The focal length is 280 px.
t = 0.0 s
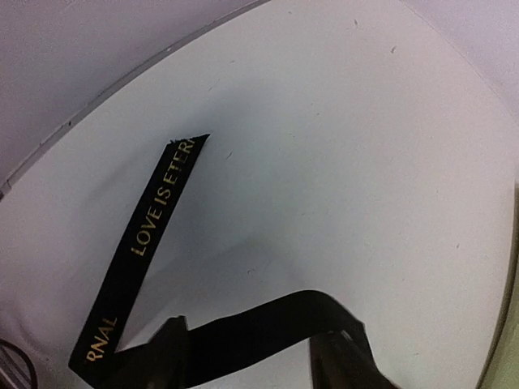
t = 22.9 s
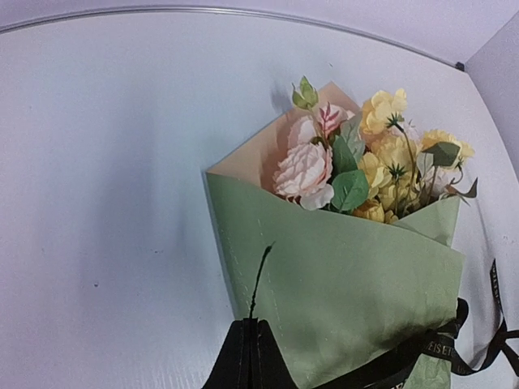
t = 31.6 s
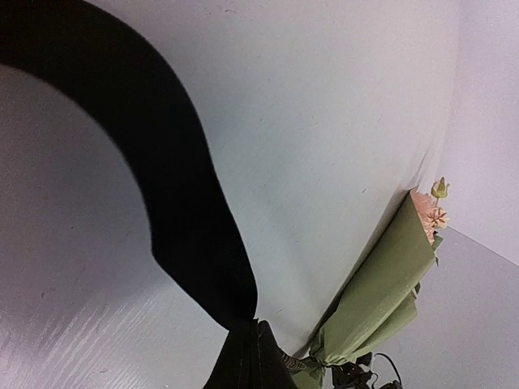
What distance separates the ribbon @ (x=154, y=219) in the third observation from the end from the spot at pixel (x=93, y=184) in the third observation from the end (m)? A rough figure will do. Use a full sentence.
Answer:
The Euclidean distance from the ribbon @ (x=154, y=219) in the third observation from the end to the spot at pixel (x=93, y=184) in the third observation from the end measures 0.05 m.
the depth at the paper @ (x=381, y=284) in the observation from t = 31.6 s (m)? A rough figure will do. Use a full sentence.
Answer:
The range from the camera to the paper @ (x=381, y=284) in the observation from t = 31.6 s is 0.29 m.
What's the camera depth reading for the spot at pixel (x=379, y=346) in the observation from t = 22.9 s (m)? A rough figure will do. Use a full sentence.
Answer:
The camera sees the spot at pixel (x=379, y=346) in the observation from t = 22.9 s at a depth of 0.19 m.
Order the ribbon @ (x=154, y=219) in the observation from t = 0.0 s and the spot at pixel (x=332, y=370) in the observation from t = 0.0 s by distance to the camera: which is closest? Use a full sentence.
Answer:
From the camera's viewpoint, the closer of the ribbon @ (x=154, y=219) in the observation from t = 0.0 s and the spot at pixel (x=332, y=370) in the observation from t = 0.0 s is the spot at pixel (x=332, y=370) in the observation from t = 0.0 s.
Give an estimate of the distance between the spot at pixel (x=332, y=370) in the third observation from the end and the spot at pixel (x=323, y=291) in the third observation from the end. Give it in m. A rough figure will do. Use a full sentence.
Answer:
The distance separating the spot at pixel (x=332, y=370) in the third observation from the end and the spot at pixel (x=323, y=291) in the third observation from the end is roughly 0.12 m.
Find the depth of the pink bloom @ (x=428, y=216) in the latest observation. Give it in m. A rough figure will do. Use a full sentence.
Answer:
The pink bloom @ (x=428, y=216) in the latest observation sits 0.35 m from the camera.
